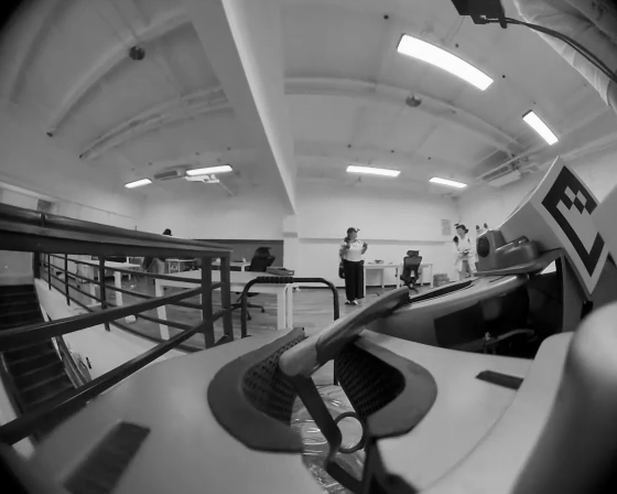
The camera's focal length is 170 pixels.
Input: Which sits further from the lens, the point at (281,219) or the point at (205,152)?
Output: Comparing the point at (281,219) and the point at (205,152), the more distant object is the point at (281,219).
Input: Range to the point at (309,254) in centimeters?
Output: From the viewpoint of this photo, the point at (309,254) is 470 centimetres away.
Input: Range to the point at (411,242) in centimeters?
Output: Looking through the camera, the point at (411,242) is about 465 centimetres away.
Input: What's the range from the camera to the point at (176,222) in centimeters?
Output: From the viewpoint of this photo, the point at (176,222) is 475 centimetres away.
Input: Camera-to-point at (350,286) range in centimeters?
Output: The point at (350,286) appears at a camera distance of 331 centimetres.
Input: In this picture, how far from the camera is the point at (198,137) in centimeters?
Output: The camera is separated from the point at (198,137) by 285 centimetres.
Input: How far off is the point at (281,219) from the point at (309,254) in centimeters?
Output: Measured point to point, the point at (309,254) and the point at (281,219) are 127 centimetres apart.
